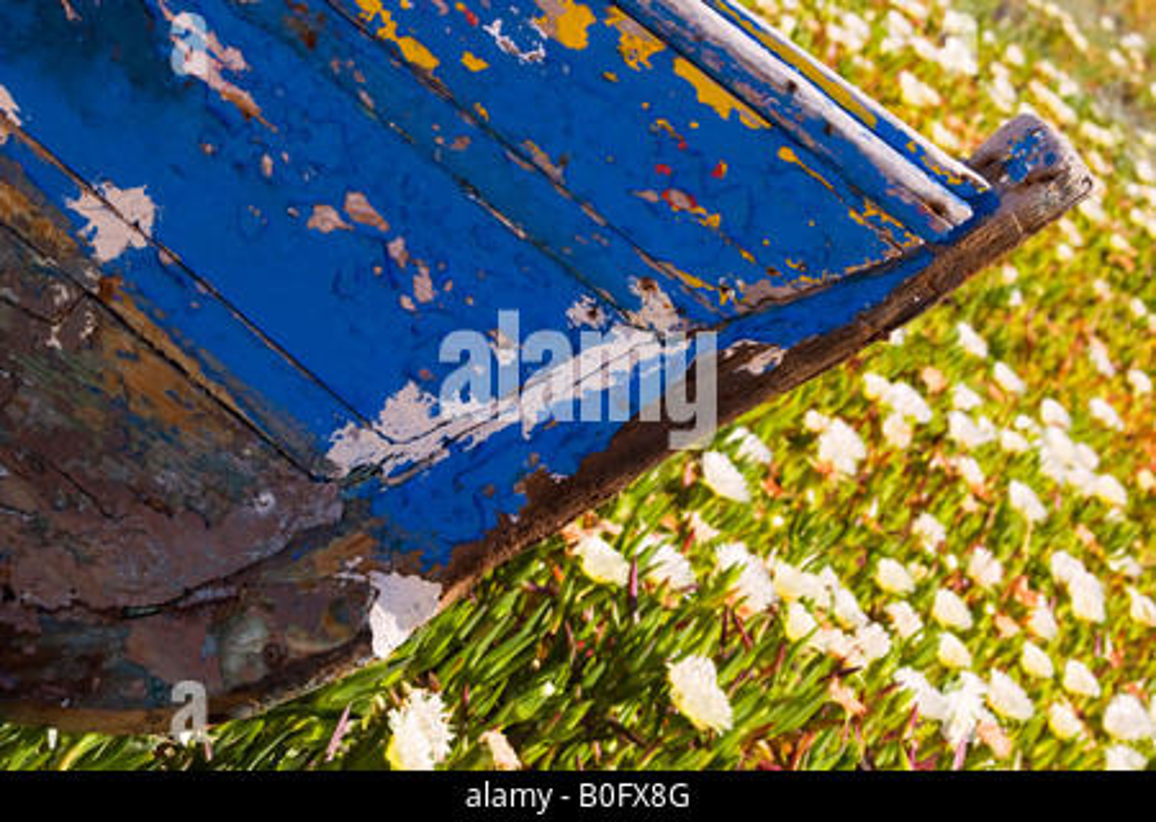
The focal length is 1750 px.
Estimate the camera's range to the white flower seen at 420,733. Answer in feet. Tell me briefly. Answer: About 4.7 feet.
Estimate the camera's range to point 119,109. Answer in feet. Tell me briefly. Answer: About 4.3 feet.
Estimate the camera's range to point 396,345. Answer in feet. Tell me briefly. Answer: About 4.3 feet.
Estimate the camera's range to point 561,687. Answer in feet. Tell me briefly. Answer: About 5.4 feet.
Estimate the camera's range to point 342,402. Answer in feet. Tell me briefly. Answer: About 4.3 feet.
